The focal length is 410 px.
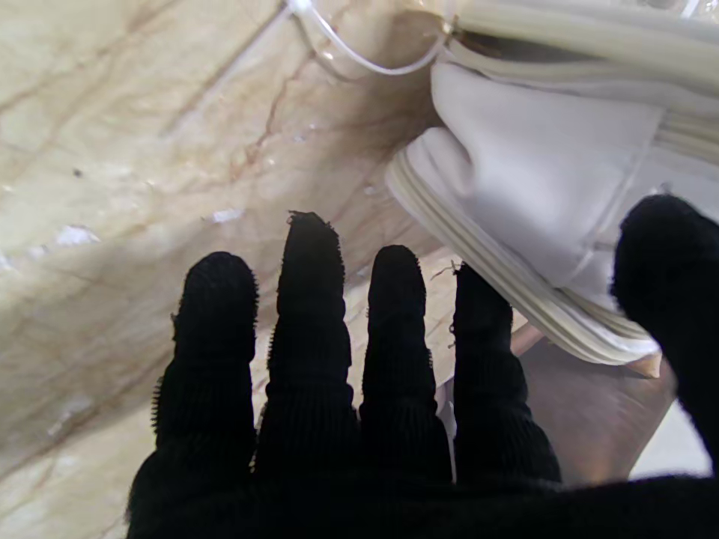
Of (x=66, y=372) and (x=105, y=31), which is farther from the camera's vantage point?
(x=66, y=372)

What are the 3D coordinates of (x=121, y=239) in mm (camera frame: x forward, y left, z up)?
(137, 78, 10)

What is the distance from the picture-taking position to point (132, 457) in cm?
20.9

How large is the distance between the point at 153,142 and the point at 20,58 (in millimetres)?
35

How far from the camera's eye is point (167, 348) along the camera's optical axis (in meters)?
0.18

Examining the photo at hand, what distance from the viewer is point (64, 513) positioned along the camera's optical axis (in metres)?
0.20

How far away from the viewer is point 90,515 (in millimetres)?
217

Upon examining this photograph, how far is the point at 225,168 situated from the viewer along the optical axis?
14.6 cm

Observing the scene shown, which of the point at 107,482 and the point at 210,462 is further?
the point at 107,482

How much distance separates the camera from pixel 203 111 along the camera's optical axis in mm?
129

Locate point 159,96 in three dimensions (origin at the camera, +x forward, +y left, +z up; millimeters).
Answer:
(119, 57, 50)

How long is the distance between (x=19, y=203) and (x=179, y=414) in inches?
3.15

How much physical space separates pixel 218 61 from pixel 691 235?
0.415 ft

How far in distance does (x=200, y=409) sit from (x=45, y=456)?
145 millimetres

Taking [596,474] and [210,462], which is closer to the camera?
[210,462]

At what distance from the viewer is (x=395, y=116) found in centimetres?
18.2

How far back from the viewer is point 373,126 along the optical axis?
17.7cm
